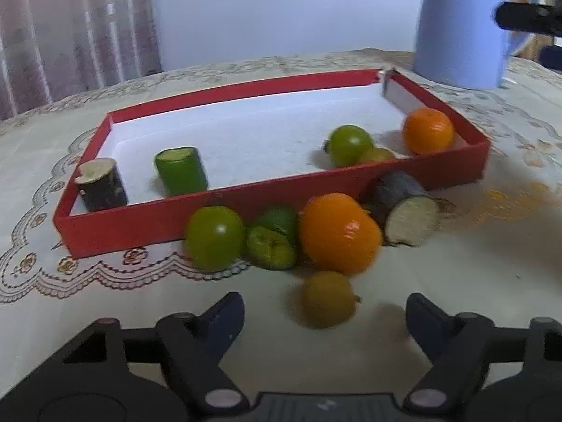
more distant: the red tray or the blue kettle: The blue kettle.
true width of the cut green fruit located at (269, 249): 2.8 centimetres.
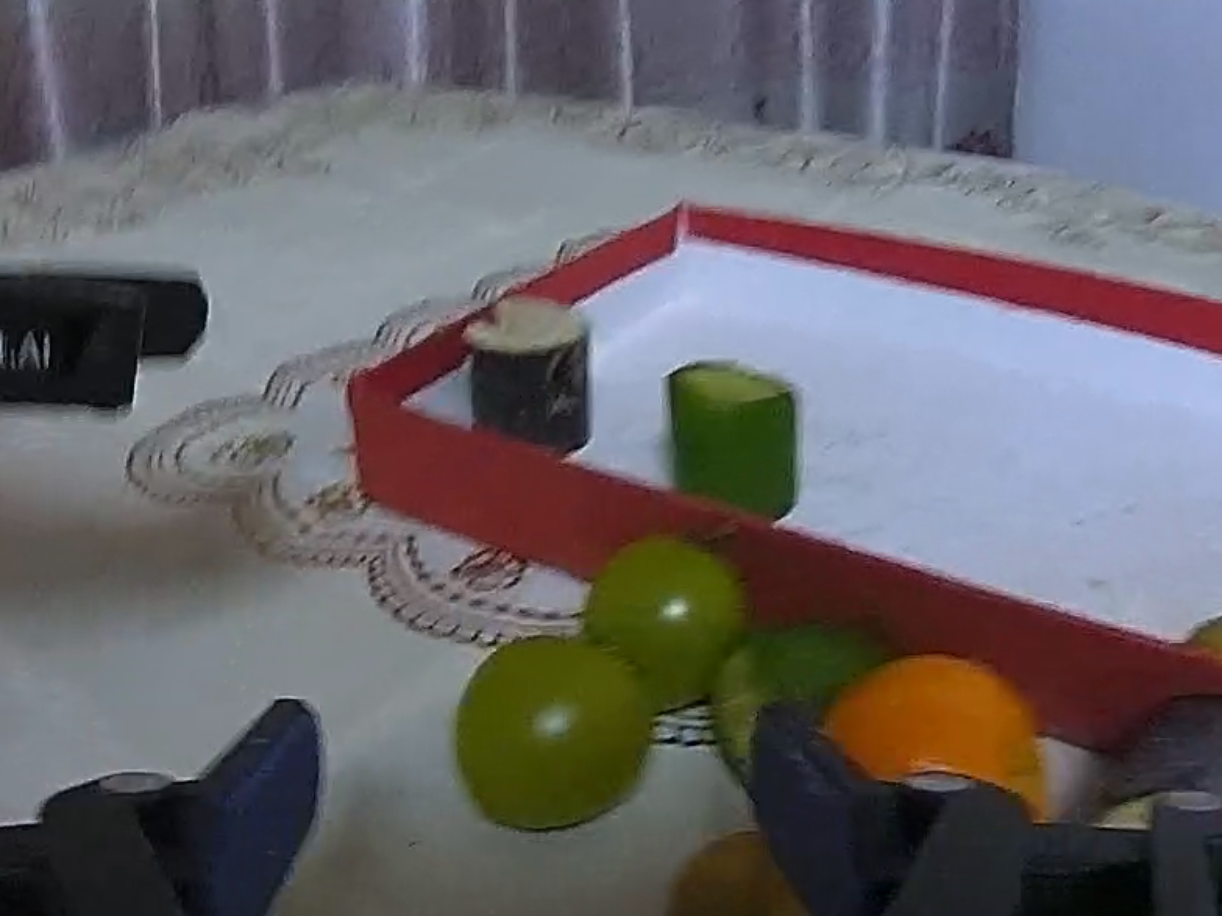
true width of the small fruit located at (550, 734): 3.5 centimetres.
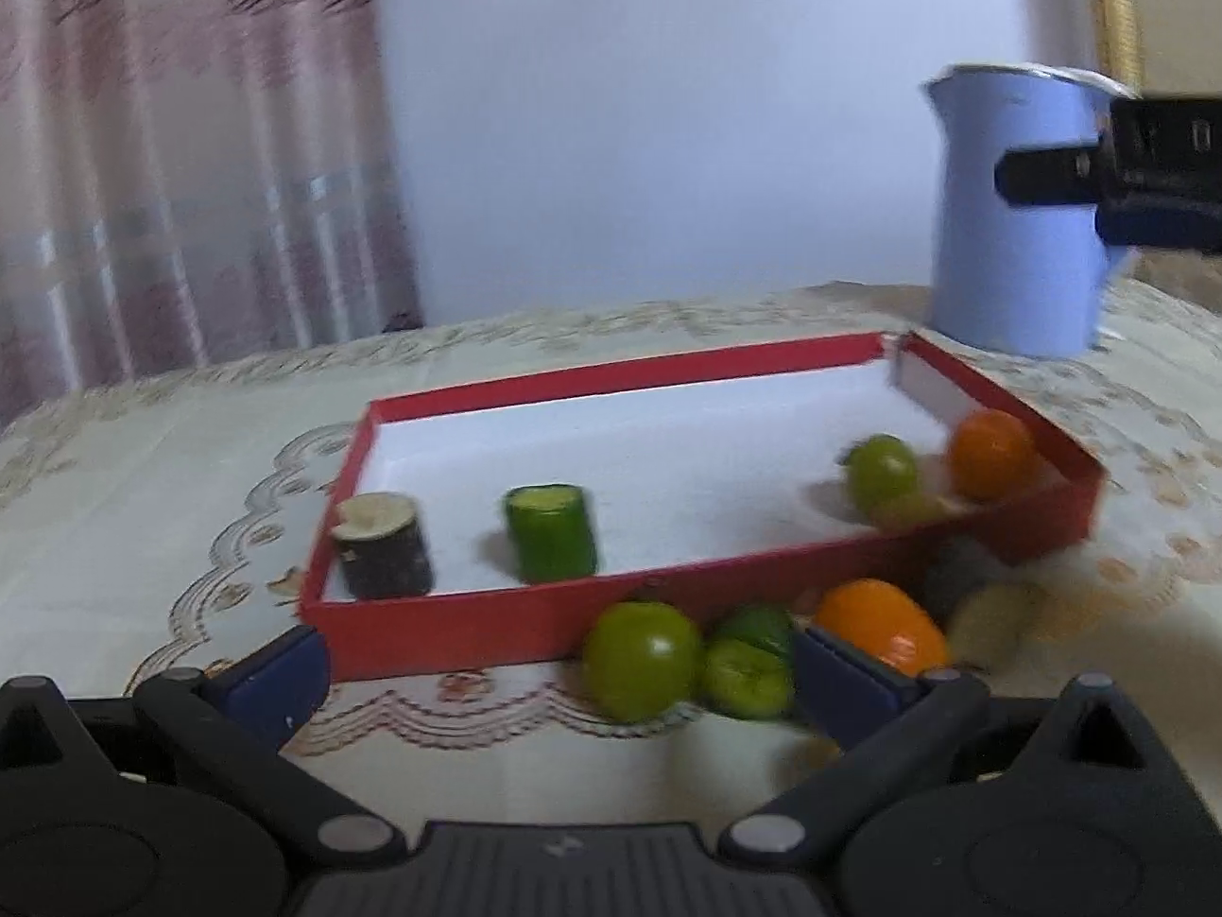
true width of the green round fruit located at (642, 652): 3.4 centimetres.
